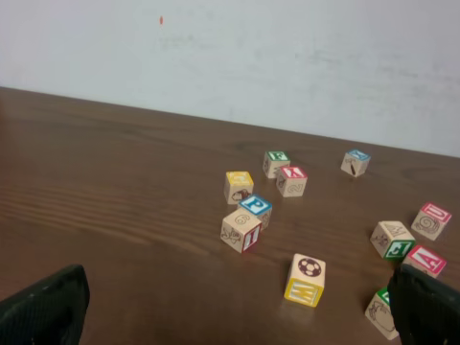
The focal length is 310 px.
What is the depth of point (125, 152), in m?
0.473
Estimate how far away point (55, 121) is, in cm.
53.1
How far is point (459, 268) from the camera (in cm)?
34.8
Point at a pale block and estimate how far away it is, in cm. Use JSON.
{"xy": [305, 287], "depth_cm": 27.1}
